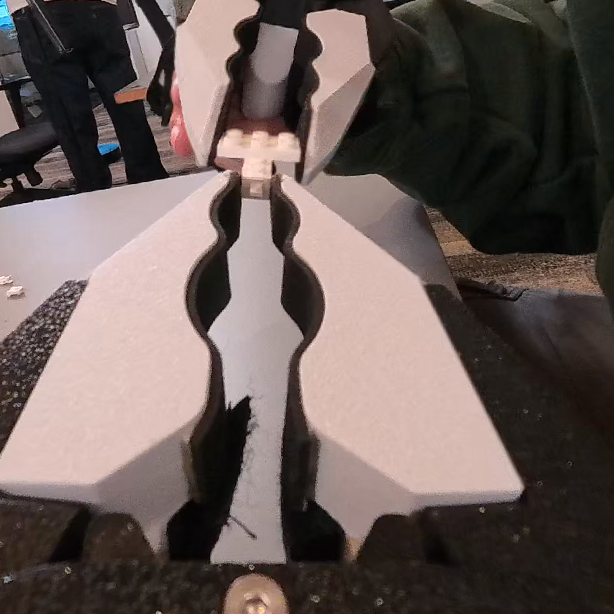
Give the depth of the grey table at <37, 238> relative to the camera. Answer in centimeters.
About 54.8 centimeters.
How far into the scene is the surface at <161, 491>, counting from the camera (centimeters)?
About 7.1 centimeters.
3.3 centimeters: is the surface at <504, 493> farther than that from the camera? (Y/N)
Y.
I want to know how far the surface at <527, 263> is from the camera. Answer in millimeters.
About 1639 millimeters.
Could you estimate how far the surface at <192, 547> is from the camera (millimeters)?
About 216 millimeters.
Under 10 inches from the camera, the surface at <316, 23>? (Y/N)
Y.
